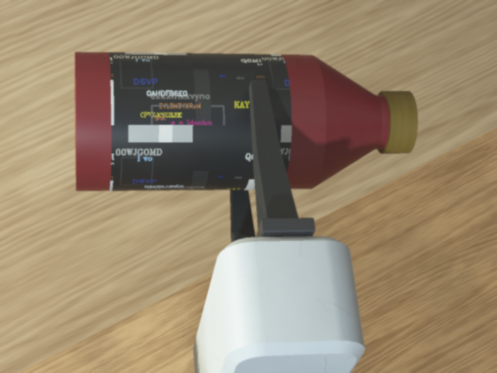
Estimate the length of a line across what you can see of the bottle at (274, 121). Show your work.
Actual size ≈ 15.8 cm
Endpoints: (74, 121), (417, 121)
Apparent size = 417 − 74 = 343 px
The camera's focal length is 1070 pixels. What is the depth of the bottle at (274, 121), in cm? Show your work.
Distance from the camera = focal length × actual size ÷ apparent size = 1070 × 15.8 ÷ 343 = 49.3 cm
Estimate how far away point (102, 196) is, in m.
1.75
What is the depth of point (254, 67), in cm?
48.1
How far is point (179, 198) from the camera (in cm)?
174.8
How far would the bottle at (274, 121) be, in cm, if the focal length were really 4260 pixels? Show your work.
Distance from the camera = focal length × actual size ÷ apparent size = 4260 × 15.8 ÷ 343 = 196.2 cm
